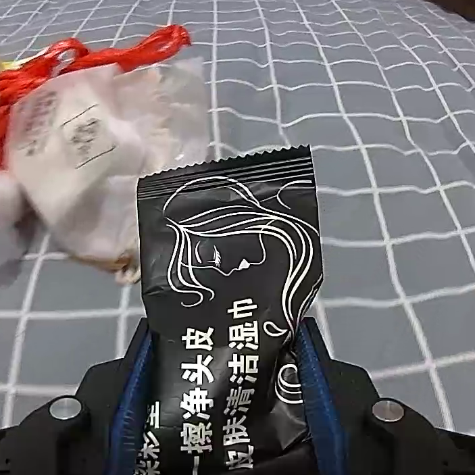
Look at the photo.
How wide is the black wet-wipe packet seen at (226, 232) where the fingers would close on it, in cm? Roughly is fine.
4 cm

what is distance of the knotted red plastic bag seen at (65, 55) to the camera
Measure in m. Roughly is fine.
0.23 m

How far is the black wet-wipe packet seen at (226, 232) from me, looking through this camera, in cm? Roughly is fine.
13 cm

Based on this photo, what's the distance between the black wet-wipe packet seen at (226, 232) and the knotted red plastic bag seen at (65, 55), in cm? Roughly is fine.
18 cm

